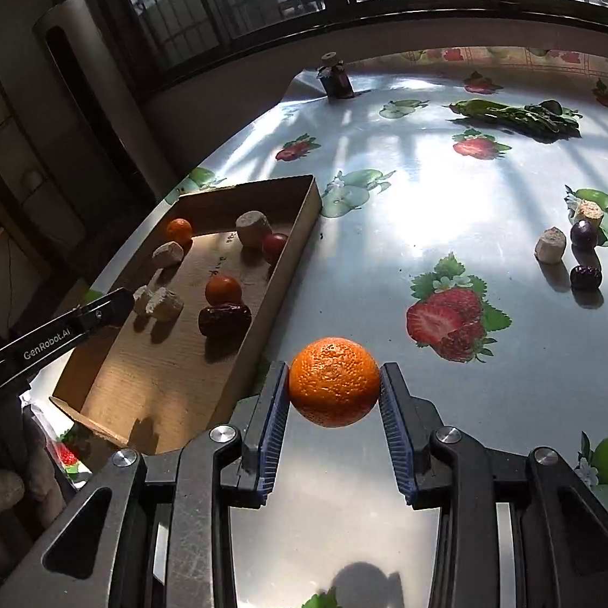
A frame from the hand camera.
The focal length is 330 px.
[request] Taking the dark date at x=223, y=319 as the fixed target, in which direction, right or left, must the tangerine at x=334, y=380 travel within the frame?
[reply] left
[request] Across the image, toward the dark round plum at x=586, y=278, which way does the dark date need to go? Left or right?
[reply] right
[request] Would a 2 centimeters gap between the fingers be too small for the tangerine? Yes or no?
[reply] Yes.
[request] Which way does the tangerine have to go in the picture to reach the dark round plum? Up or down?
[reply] up
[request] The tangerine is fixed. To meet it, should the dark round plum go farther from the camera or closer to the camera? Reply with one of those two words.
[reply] closer
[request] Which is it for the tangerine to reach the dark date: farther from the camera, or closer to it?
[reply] farther
